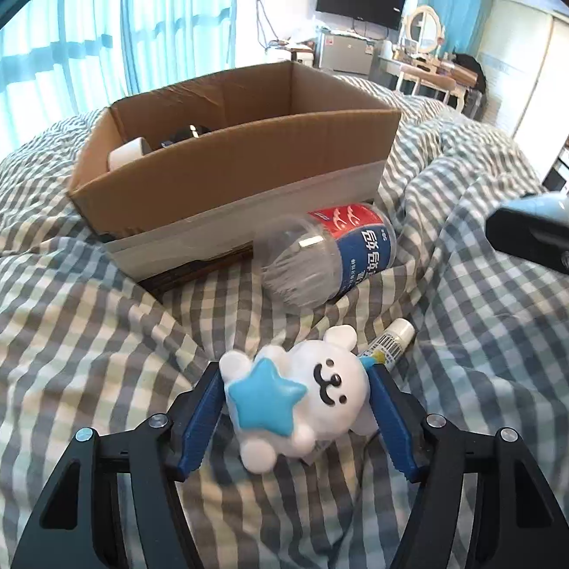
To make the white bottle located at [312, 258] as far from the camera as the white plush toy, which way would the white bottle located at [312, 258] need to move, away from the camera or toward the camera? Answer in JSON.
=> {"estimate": "toward the camera"}
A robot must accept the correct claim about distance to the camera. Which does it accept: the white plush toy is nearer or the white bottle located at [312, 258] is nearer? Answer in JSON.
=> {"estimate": "the white plush toy is nearer"}
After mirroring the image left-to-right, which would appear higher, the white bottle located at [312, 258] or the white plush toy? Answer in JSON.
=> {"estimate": "the white bottle"}
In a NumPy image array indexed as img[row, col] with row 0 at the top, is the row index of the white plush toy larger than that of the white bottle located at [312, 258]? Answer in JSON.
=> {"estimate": "yes"}
